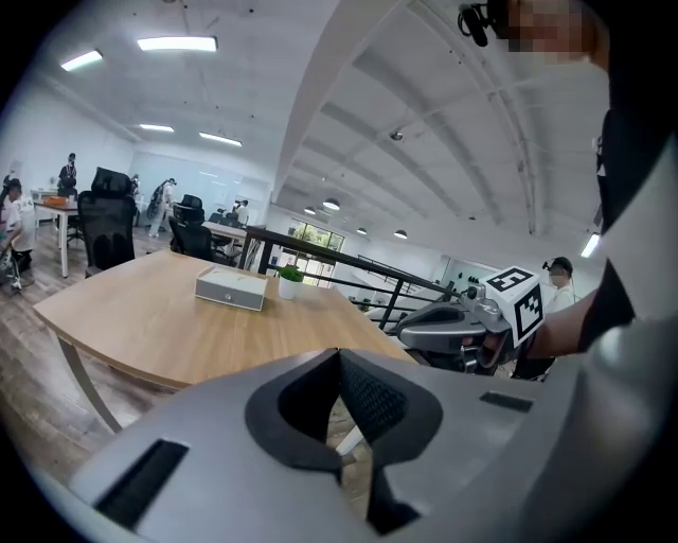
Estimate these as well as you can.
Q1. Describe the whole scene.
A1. A light wooden table stands beside a dark railing, with a small grey and white box and a potted green plant on it. Behind it are black office chairs, other desks and several people in a white-walled room. Part of a grey gripper fills the foreground, and another gripper-like device with black and white square markers is held at the right.

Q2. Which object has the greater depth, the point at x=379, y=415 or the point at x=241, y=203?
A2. point at x=241, y=203

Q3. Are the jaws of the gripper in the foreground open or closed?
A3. Partly open, with a gap between them

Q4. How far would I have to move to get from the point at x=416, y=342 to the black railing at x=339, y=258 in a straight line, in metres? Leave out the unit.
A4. 1.14

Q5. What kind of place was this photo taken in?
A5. It is a bright, open office-like space with white walls and ceiling lights.

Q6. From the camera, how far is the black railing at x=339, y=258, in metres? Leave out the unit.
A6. 1.30

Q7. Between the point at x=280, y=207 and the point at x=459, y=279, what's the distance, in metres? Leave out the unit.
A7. 8.06

